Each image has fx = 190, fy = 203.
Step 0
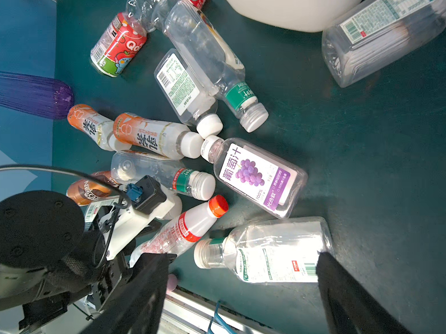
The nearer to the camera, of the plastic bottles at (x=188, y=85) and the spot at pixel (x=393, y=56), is the spot at pixel (x=393, y=56).
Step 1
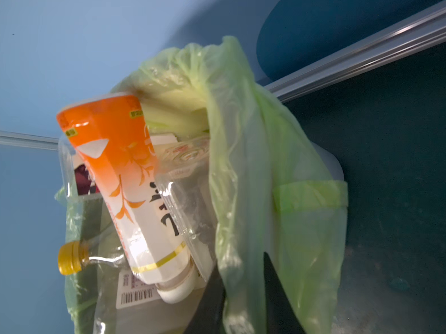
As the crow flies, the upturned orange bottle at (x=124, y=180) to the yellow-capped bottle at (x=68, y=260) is 13.0 cm.
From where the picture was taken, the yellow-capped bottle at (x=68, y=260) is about 20.3 cm away.
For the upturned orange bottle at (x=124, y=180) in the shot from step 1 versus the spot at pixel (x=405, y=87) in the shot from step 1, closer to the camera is the upturned orange bottle at (x=124, y=180) in the shot from step 1.
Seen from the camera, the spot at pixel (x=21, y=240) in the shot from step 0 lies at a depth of 16.0 cm.
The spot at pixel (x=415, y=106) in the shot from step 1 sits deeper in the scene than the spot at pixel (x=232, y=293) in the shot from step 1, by 17.0 cm.
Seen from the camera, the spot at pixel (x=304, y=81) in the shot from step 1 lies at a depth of 29.2 cm.
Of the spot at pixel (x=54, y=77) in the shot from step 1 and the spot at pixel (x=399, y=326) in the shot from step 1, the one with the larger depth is the spot at pixel (x=54, y=77) in the shot from step 1.
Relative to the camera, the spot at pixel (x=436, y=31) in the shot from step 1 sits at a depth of 18.1 cm.
